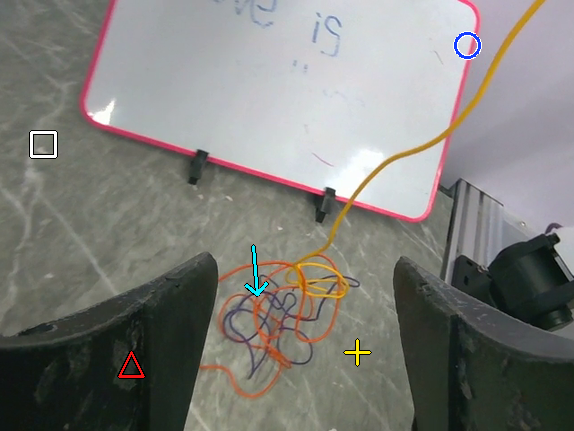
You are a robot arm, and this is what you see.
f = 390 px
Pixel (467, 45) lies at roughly forty-eight centimetres from the camera.
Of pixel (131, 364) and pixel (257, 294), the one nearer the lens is pixel (131, 364).
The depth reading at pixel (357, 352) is thirty-nine centimetres.
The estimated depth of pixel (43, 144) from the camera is forty-one centimetres.
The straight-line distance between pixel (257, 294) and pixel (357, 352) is twelve centimetres.
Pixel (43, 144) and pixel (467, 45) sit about fifty-one centimetres from each other.
